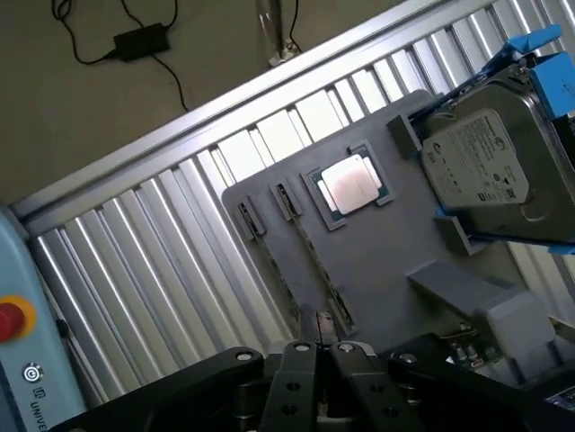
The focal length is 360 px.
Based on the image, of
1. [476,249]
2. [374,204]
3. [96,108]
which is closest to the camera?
[476,249]

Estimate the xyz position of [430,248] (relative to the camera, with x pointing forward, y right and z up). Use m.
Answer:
(0.317, 0.130, -0.026)

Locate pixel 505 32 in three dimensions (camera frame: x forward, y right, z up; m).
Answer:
(0.319, 0.200, 0.171)

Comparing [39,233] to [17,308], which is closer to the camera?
[17,308]

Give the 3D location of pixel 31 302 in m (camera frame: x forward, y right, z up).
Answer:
(0.288, -0.210, -0.068)

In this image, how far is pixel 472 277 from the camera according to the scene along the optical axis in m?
0.246

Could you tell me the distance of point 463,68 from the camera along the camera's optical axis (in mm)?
320

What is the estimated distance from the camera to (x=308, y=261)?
0.318m

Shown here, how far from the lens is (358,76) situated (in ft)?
1.054

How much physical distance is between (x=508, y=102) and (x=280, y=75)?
7.81 inches

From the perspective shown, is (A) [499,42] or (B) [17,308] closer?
(B) [17,308]

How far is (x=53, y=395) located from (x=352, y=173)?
1.028 feet

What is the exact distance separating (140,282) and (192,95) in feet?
3.228

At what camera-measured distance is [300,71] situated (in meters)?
0.321

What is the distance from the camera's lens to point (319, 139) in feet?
1.056

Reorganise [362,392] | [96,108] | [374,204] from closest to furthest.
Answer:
1. [362,392]
2. [374,204]
3. [96,108]

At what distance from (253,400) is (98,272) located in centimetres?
28.8

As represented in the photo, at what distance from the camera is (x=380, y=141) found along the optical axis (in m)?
0.314

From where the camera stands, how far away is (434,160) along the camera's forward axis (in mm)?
282

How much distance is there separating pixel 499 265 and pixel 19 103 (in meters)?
1.487

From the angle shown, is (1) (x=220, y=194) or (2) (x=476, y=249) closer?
(2) (x=476, y=249)

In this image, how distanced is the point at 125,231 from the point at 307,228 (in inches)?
6.73

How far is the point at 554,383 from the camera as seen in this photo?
0.309m
